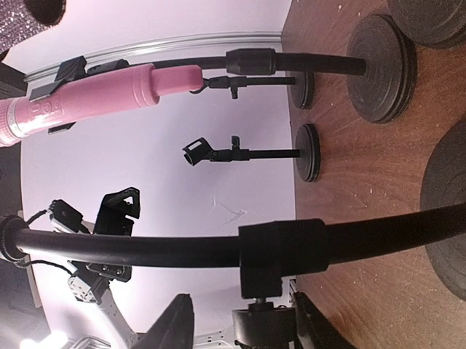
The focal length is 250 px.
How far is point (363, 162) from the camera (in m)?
0.259
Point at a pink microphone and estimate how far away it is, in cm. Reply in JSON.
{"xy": [133, 87], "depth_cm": 15.6}
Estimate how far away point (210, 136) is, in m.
0.675
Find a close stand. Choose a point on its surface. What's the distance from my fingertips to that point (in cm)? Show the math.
Where the fingertips would meet: pixel (240, 304), depth ≈ 9.2 cm
Close stand: pixel (306, 154), depth ≈ 43.1 cm
Forward = object depth − fingertip depth = 43.1 − 9.2 = 33.9 cm
Right of the fingertips ≈ 12.5 cm
Down from the fingertips ≈ -8.7 cm
Total distance = √(forward² + right² + down²) = √(33.9² + 12.5² + (-8.7)²) = 37.2 cm
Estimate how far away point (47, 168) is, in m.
0.676
